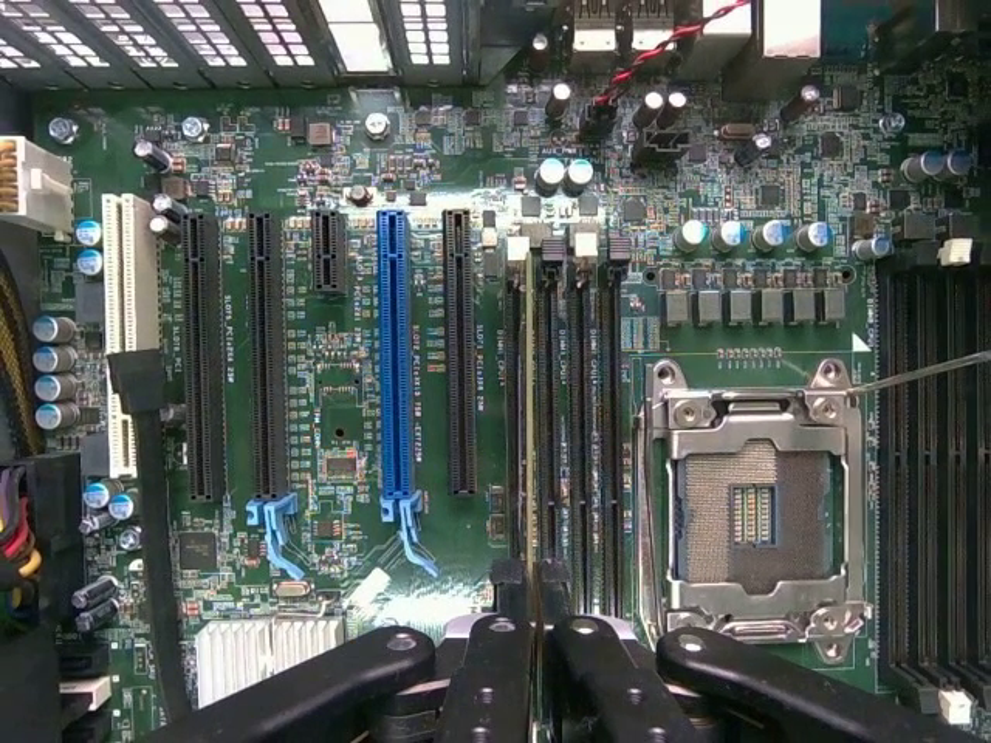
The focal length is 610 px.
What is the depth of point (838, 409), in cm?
19.9
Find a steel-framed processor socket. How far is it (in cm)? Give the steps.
Position in the image: (753, 503)
Endpoints: (638, 513), (863, 509)
Apparent size = √((863 - 638)² + (513 - 509)²) = 225 px
True size ≈ 7.6 cm
Depth = focal length × true size / apparent size = 610 × 7.6 / 225 = 20.6 cm
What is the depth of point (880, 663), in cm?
20.4
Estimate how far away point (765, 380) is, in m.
0.202
